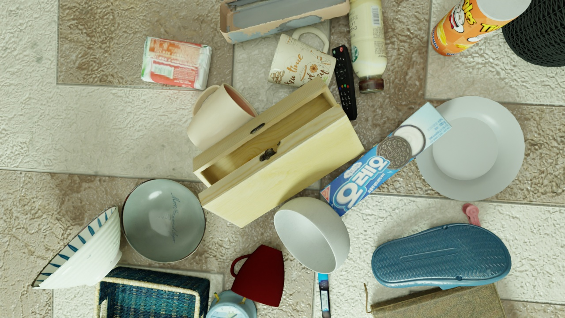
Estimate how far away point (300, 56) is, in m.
0.639
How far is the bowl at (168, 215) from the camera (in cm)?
71.8
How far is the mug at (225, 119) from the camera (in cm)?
69.4
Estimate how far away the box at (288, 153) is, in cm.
64.2
